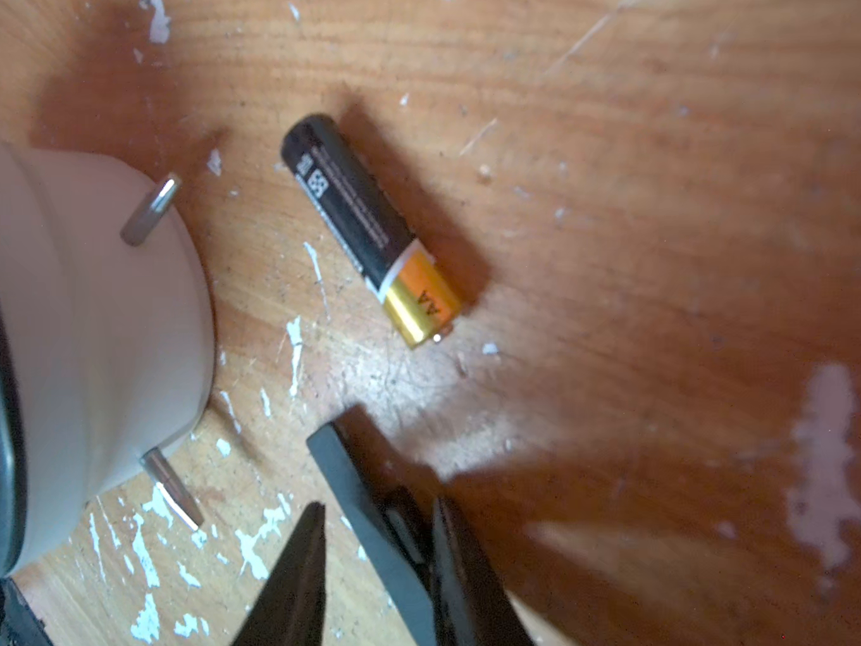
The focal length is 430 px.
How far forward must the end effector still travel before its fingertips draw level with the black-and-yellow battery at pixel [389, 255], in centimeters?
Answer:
1.1 centimeters
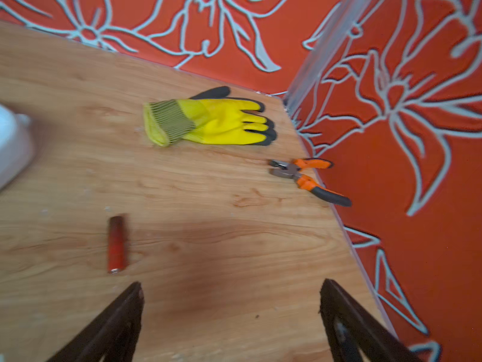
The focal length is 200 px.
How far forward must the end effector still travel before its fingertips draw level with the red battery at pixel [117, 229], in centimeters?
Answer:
9.2 centimeters
